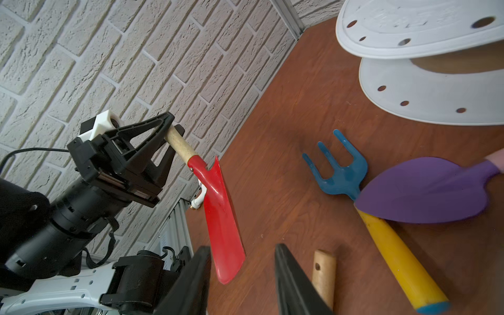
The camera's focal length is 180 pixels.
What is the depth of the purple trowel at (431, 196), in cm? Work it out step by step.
Actual span ≈ 6.7 cm
Edges: (427, 157), (434, 222)
Span in pixels = √((434 - 427)² + (222 - 157)²) = 65 px
Distance from the camera = focal length × actual span / span in pixels = 180 × 6.7 / 65 = 18.6 cm
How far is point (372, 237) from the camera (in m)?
0.202
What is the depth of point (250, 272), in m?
0.295
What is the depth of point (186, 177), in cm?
63.8
